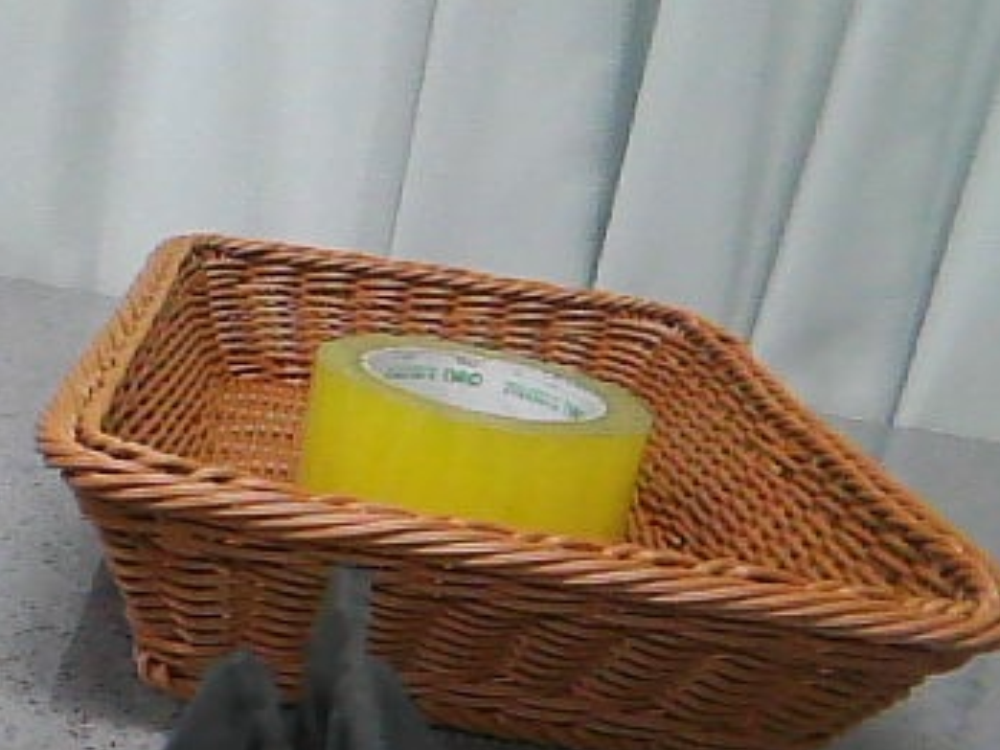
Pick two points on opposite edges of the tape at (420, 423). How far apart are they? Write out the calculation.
Actual size ~ 10.5 cm
Edge pixels: (310, 403), (638, 463)
Apparent size = sqrt((638 - 310)**2 + (463 - 403)**2) = 333 px
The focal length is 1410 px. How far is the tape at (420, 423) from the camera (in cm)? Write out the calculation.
Distance from the camera = focal length * actual size / apparent size = 1410 * 10.5 / 333 = 44.5 cm
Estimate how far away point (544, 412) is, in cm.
48.9
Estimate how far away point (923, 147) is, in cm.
77.8
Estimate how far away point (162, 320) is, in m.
0.503
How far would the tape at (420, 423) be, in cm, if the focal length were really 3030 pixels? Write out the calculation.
Distance from the camera = focal length * actual size / apparent size = 3030 * 10.5 / 333 = 95.5 cm
